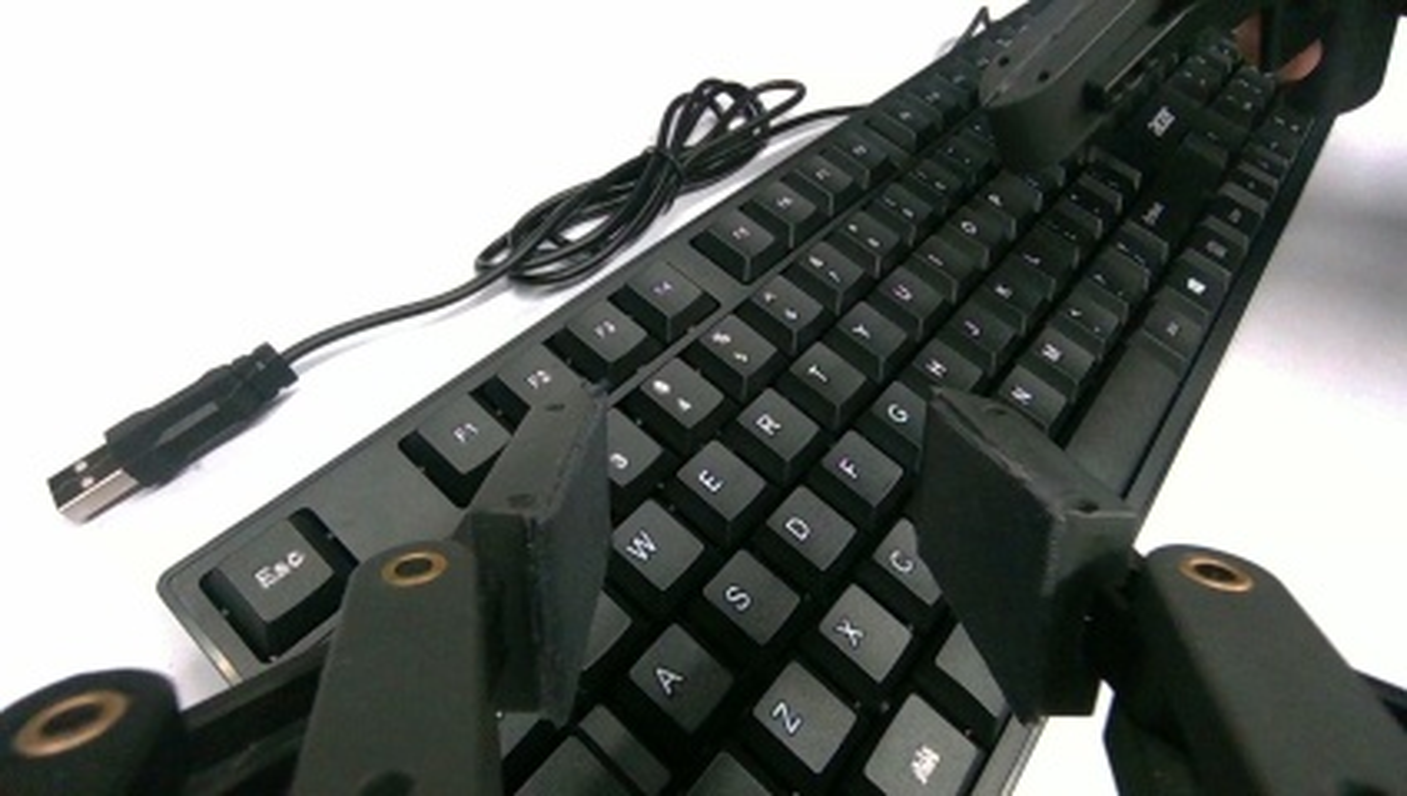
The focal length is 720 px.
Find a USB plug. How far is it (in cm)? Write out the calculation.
Location: (164, 439)
Edge pixels: (156, 405), (189, 463)
Apparent span = sqrt((189 - 156)**2 + (463 - 405)**2) = 67 px
Real span ~ 1.4 cm
Distance from the camera = focal length * real span / apparent span = 720 * 1.4 / 67 = 15.0 cm
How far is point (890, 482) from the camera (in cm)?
14.9
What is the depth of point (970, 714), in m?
0.127
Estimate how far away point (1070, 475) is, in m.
0.075
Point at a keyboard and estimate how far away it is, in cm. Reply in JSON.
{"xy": [897, 273], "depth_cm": 18.6}
